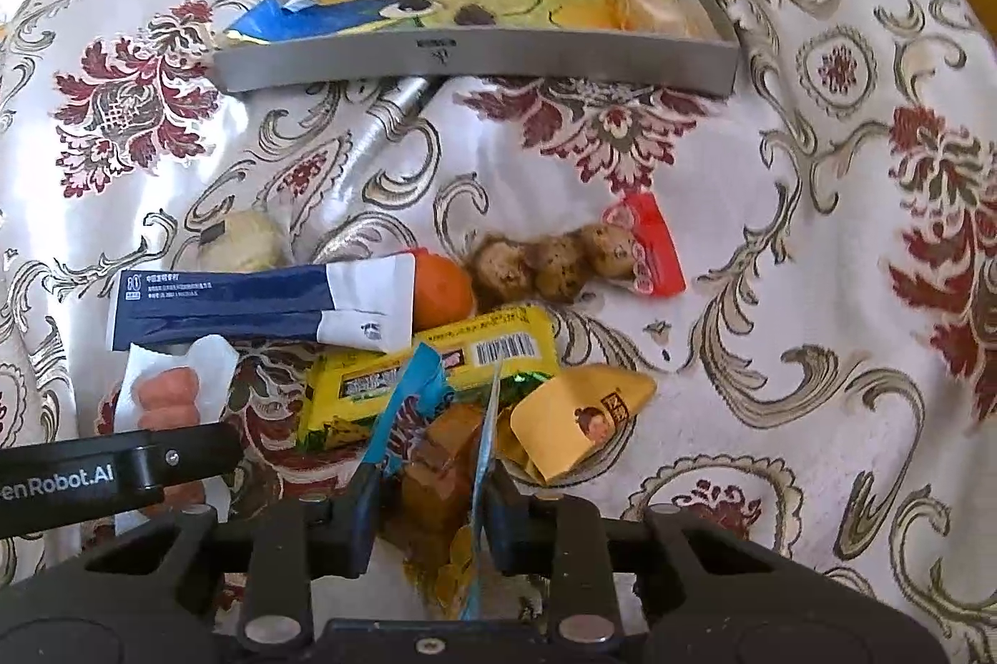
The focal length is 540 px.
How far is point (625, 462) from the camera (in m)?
0.182
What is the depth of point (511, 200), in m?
0.267
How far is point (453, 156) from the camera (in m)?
0.271
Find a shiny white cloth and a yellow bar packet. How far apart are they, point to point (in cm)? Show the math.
Shiny white cloth: at (824, 365), depth ≈ 17.4 cm
Yellow bar packet: at (577, 410), depth ≈ 18.3 cm
Offset across the image ≈ 10.9 cm
Depth offset = 18.3 - 17.4 = 0.9 cm
Straight-line distance = √(offset across the image² + depth offset²) = √(10.9² + 0.9²) = 10.9 cm
